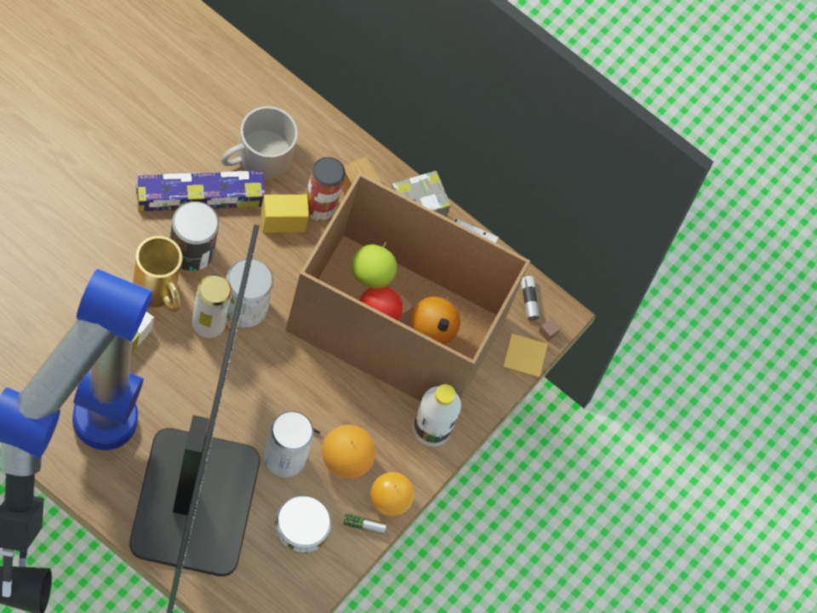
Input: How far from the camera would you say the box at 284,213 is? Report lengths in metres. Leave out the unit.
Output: 4.75
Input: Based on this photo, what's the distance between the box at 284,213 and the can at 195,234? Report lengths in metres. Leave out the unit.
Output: 0.17
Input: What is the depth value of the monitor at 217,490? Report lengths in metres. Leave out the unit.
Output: 4.59
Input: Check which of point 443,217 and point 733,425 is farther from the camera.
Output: point 733,425
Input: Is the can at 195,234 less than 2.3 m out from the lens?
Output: no
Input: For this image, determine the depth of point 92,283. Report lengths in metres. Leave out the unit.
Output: 4.14
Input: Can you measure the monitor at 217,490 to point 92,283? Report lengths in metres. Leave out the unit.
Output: 0.58
